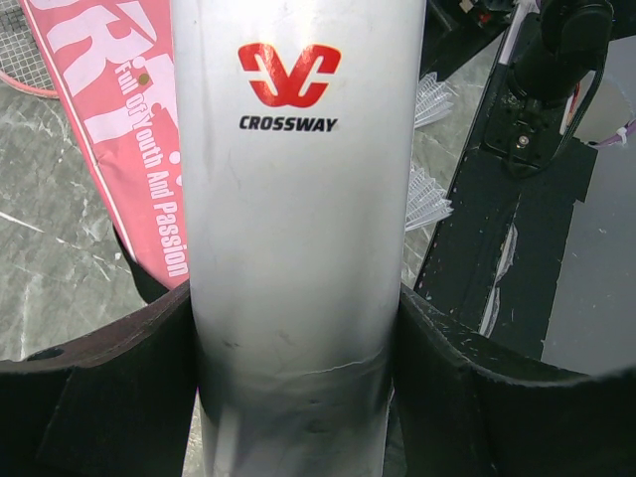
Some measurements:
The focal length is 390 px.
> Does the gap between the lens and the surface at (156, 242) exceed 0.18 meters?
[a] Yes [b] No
a
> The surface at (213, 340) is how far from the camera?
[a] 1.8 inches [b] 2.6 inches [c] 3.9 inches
c
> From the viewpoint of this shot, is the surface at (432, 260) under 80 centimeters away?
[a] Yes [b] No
a
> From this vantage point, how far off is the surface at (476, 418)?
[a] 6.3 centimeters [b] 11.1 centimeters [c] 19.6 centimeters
a
